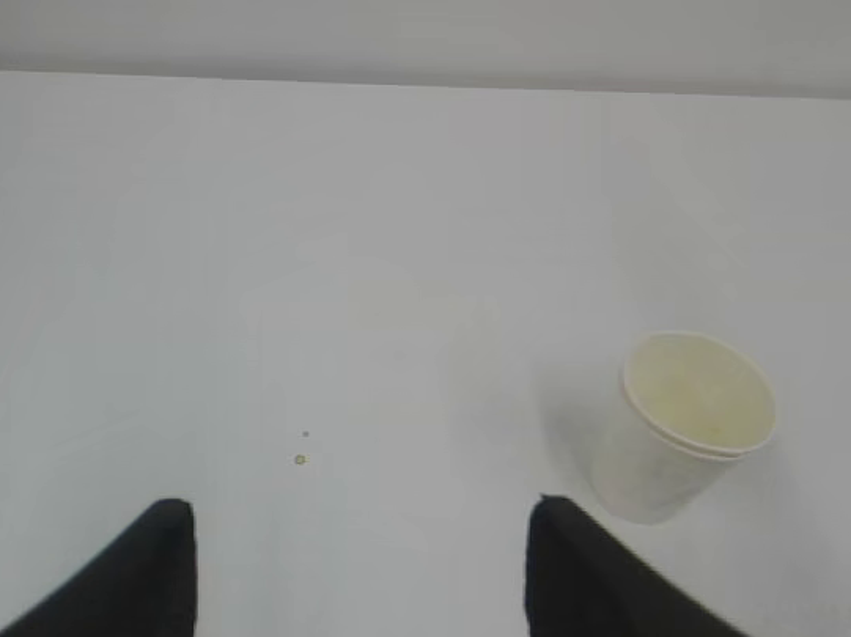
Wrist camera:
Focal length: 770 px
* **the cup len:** 98 mm
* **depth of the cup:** 409 mm
